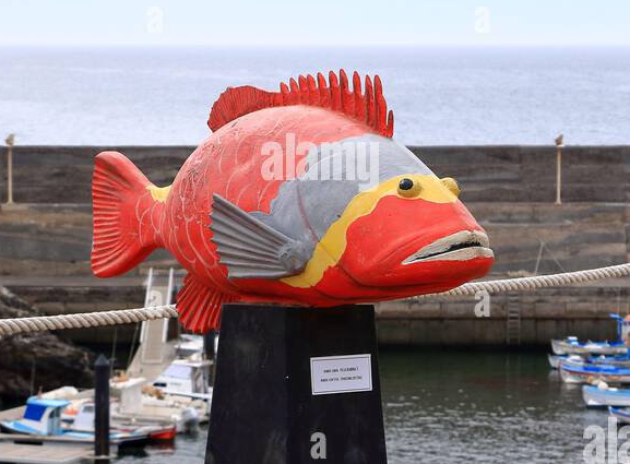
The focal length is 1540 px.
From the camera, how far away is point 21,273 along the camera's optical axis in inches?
1350

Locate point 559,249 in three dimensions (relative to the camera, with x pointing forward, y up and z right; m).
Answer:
(33.90, -0.38, 5.40)

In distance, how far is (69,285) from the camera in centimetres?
3353

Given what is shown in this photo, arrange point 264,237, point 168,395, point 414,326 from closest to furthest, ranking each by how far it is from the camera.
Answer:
point 264,237
point 168,395
point 414,326

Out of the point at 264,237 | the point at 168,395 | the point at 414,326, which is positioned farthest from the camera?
the point at 414,326

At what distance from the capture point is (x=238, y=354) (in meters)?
3.86

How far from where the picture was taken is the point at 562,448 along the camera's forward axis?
23.8 meters

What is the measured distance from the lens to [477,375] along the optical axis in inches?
1187

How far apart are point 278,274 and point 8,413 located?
23073 millimetres

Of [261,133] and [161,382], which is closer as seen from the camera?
[261,133]

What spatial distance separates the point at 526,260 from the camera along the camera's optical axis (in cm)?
3368

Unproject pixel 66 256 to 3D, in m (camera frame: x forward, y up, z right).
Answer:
(34.46, -0.54, -5.58)

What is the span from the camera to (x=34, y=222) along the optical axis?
35.0m

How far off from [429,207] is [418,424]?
21936mm

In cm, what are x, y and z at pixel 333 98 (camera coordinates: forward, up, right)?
(390, 34, 5)

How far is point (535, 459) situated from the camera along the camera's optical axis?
22859mm

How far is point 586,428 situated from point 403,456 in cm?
369

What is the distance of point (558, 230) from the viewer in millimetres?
34141

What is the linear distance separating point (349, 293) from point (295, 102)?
60 centimetres

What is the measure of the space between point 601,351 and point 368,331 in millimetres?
26601

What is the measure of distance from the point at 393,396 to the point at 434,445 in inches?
160

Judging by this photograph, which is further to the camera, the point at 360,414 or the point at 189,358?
the point at 189,358

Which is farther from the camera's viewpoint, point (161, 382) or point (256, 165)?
point (161, 382)
